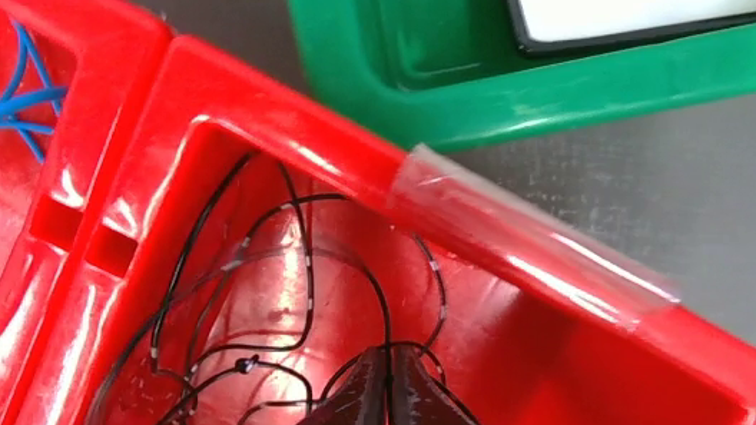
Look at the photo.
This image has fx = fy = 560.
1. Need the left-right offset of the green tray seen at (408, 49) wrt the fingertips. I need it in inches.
right 0.2 inches
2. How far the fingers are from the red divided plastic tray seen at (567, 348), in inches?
2.1 inches
